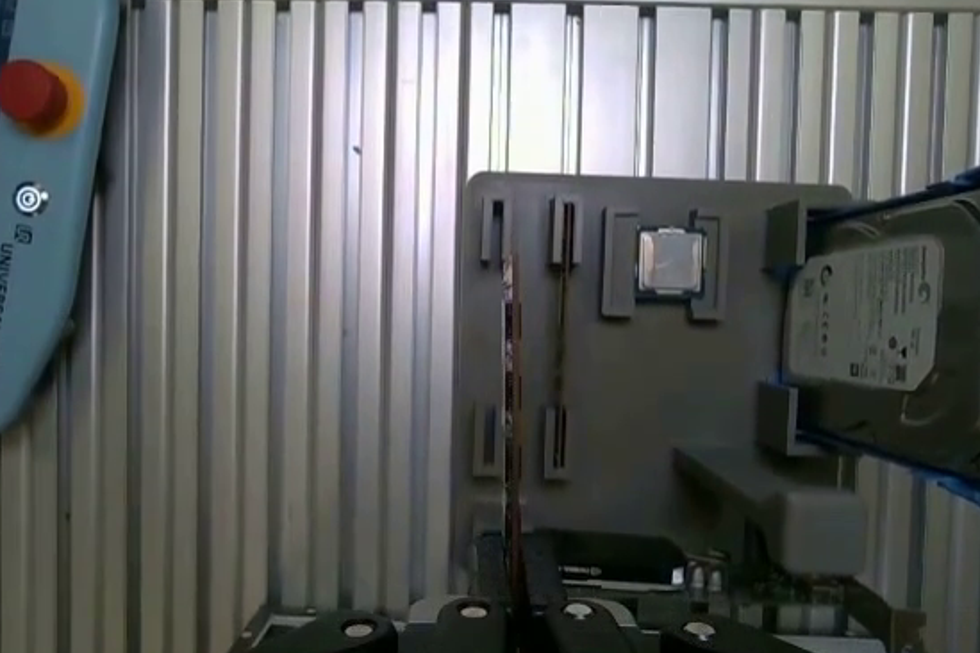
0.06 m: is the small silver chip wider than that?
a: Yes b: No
b: No
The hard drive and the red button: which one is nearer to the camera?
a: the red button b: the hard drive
b: the hard drive
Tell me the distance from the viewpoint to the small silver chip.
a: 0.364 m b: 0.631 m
a: 0.364 m
